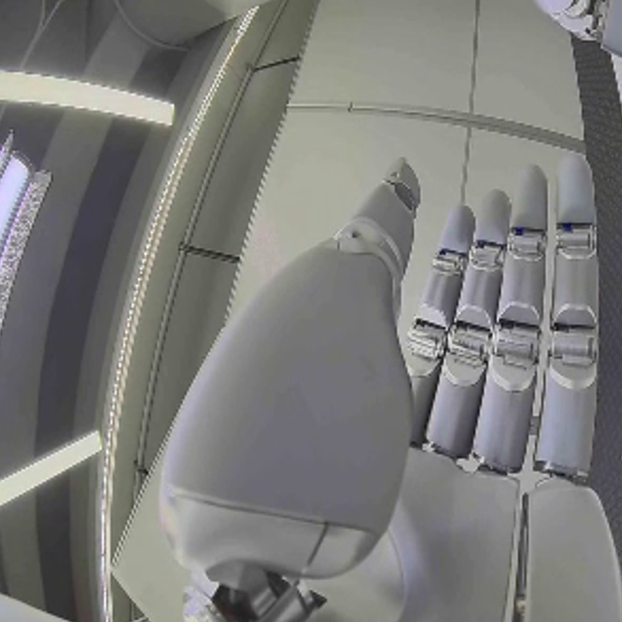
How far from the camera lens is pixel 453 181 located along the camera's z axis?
2.735ft

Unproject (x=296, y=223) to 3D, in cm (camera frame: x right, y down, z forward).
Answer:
(-6.2, -26.9, 110.1)

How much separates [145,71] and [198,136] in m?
0.605

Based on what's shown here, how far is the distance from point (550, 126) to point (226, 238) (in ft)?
5.511

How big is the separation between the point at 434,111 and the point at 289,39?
1.431 m

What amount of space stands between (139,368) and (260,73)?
5.785ft

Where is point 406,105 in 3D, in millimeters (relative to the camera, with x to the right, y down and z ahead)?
(342, -625, 930)

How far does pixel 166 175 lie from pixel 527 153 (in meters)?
1.783

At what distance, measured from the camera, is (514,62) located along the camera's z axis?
73.5 cm

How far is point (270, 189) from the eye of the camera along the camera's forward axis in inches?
46.59

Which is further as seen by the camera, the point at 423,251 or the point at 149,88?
the point at 149,88

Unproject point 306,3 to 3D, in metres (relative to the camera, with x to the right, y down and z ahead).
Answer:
(-0.118, -1.812, 1.665)

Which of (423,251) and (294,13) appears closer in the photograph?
(423,251)

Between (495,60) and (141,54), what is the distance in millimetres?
2122

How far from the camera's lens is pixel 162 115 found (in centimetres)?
136.6

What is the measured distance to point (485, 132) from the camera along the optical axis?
78.8 cm

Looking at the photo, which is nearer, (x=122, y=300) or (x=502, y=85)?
(x=502, y=85)

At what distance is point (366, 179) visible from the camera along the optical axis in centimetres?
98.0

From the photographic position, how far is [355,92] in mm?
1038

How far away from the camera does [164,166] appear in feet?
4.971

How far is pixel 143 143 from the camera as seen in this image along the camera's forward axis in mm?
1603
